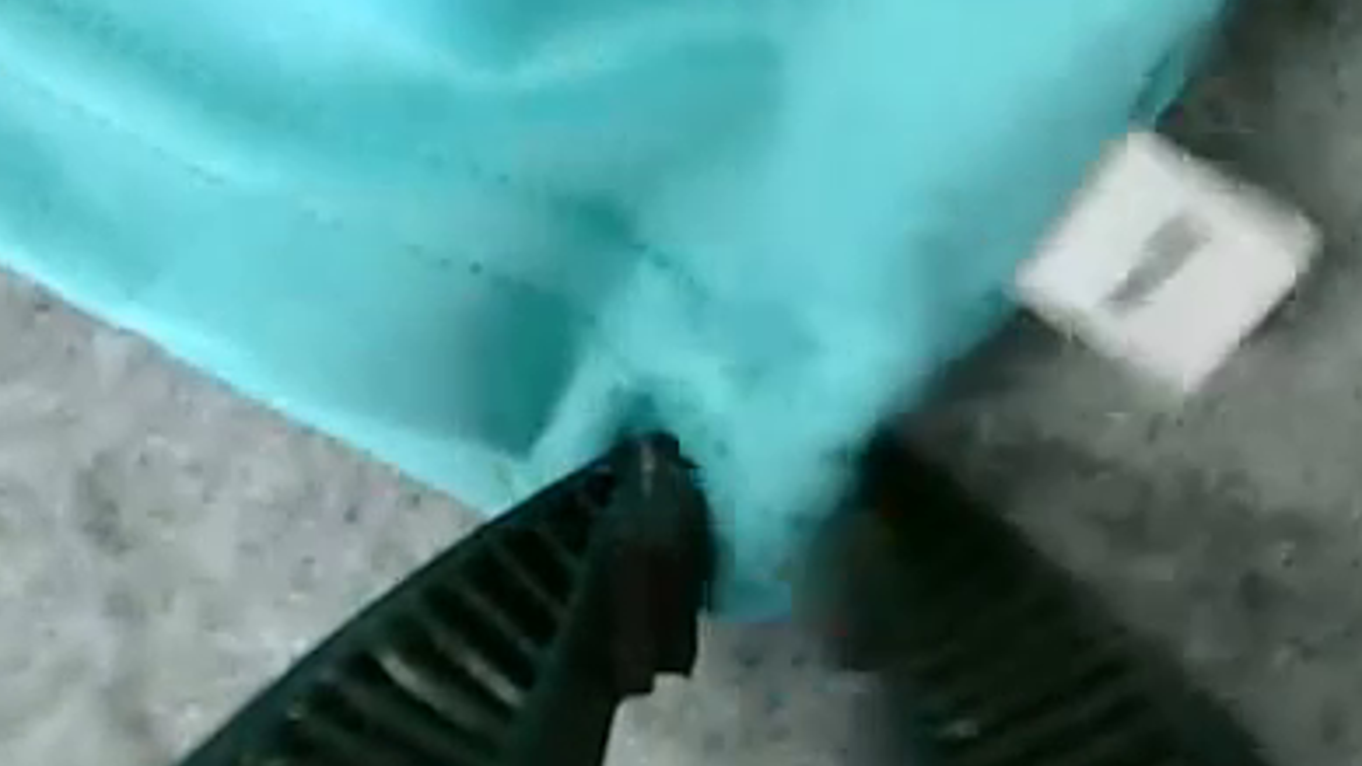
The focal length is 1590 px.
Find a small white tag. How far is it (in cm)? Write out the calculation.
Location: (1167, 260)
Edge pixels: (1073, 205), (1257, 320)
Apparent size = sqrt((1257 - 1073)^2 + (320 - 205)^2) = 217 px
Physical size: about 1.7 cm
Distance from the camera = focal length * physical size / apparent size = 1590 * 1.7 / 217 = 12.5 cm
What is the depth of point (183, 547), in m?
0.129
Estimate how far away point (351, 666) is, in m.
0.100
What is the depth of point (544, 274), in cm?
13.0
